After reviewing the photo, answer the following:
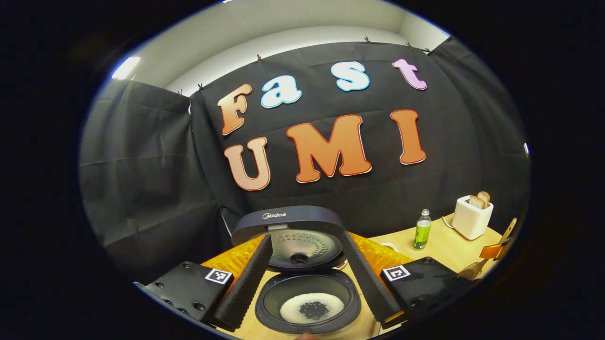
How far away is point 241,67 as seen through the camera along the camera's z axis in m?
0.768

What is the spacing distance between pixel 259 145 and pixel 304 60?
0.652 metres

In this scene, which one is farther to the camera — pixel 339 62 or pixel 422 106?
pixel 339 62

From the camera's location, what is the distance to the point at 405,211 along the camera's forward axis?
2.053ft

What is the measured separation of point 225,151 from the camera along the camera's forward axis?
86.6 cm

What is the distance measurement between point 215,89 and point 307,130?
83.6 centimetres

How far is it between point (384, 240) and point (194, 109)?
1601mm

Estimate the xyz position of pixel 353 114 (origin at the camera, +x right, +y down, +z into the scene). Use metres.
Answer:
(0.236, -0.310, 0.640)

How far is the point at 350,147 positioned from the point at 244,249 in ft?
2.129

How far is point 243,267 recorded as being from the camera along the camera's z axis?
0.078 metres

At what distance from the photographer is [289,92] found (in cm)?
70.6

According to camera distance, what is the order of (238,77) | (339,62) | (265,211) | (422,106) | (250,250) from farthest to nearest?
(238,77), (339,62), (422,106), (265,211), (250,250)

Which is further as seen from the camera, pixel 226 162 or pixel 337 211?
pixel 226 162

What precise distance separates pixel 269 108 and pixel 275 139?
8.33 inches

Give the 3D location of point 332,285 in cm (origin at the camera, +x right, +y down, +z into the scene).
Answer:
(7.1, 30.7, 25.8)

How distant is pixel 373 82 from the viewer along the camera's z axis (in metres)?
0.590

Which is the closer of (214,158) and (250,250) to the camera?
(250,250)

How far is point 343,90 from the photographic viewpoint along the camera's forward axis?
0.637m

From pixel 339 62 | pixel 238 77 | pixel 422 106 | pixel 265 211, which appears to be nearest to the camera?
pixel 265 211

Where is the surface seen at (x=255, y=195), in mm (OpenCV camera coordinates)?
(-281, 151, 847)

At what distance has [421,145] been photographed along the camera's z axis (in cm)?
57.0

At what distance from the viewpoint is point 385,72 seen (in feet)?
1.835

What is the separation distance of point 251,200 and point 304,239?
67.7 centimetres
